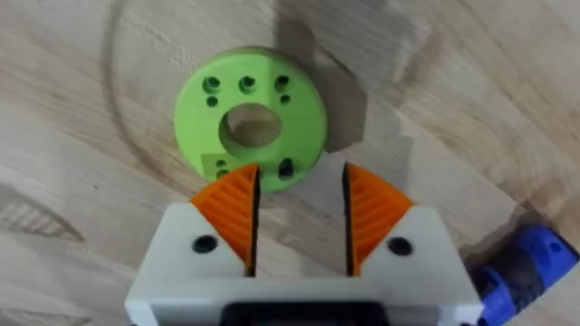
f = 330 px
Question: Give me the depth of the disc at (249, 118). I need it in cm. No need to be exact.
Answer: 21 cm

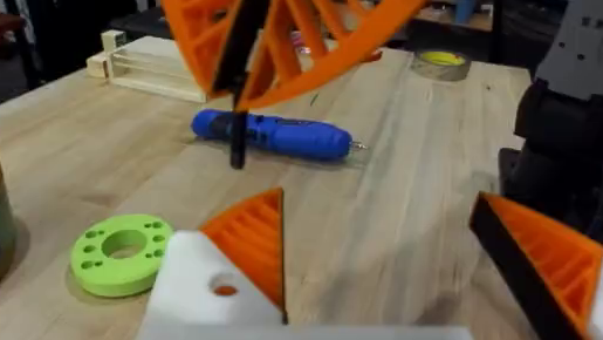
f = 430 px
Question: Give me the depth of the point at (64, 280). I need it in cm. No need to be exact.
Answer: 35 cm

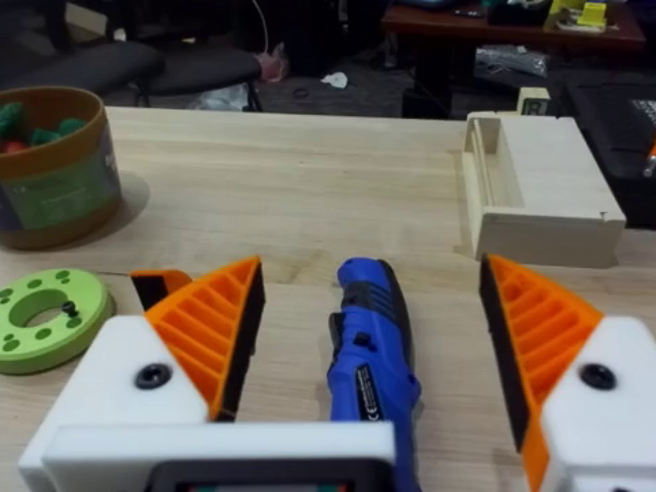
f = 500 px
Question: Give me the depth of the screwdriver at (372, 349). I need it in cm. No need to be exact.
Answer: 31 cm

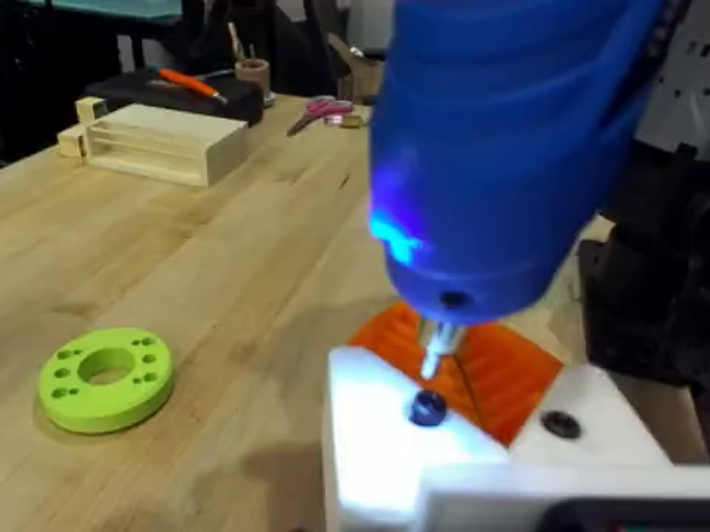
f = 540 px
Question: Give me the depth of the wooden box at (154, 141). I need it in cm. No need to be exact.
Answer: 67 cm

